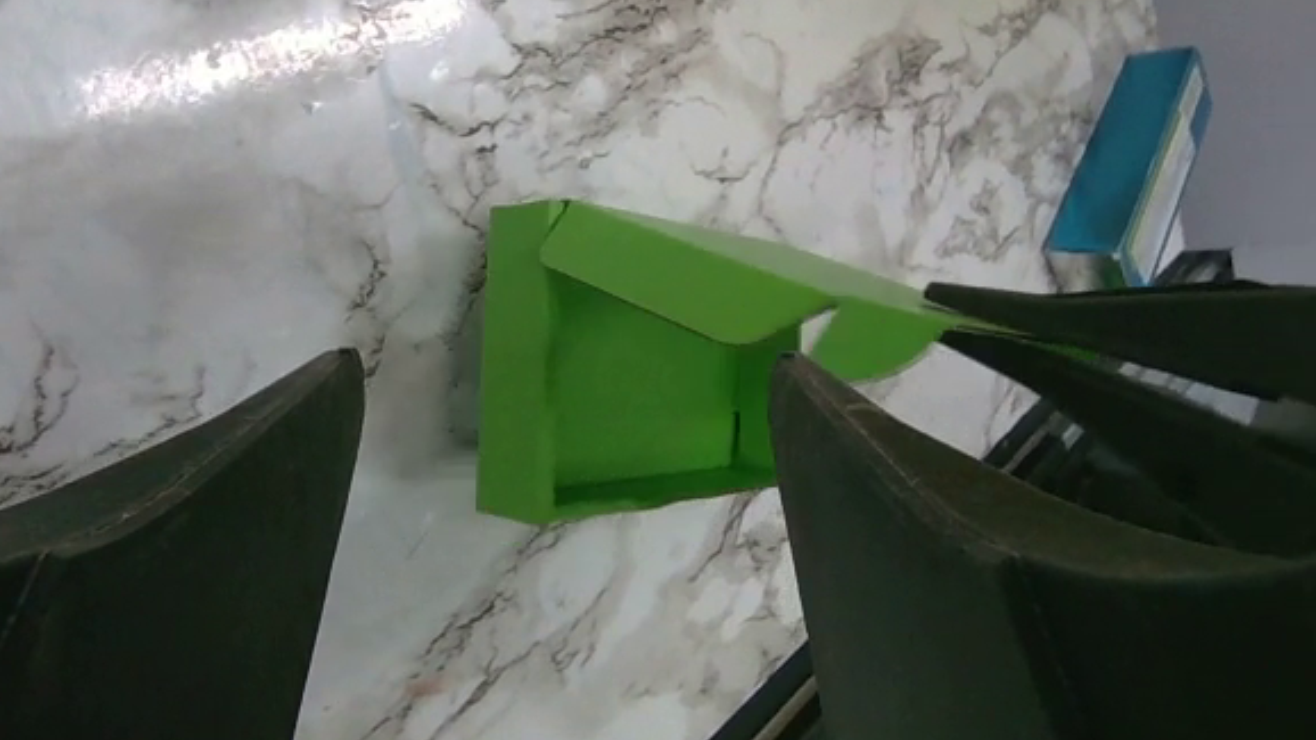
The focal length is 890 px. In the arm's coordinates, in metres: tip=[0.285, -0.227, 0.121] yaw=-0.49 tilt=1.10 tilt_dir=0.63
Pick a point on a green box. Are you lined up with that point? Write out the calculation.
Green box: pixel (636, 331)
Where the gripper would land if it went straight down: (314, 354)
Offset right in the picture ≈ 0.099 m
Offset up in the picture ≈ 0.004 m
Picture right, in the arm's axes = (cos(yaw), sin(yaw)) = (cos(-0.49), sin(-0.49)) = (0.882, -0.471)
Picture up, in the arm's axes = (-sin(yaw), cos(yaw)) = (0.471, 0.882)
Move = offset right * picture right + offset up * picture up = 0.099 * (0.882, -0.471) + 0.004 * (0.471, 0.882) = (0.089, -0.043) m
Target = tip + move = (0.285, -0.227) + (0.089, -0.043) = (0.374, -0.270) m
Distance to move = sqrt(0.089^2 + (-0.043)^2) = 0.099 m
Lined up (within 0.02 m)? 0.099 >= 0.02, so no
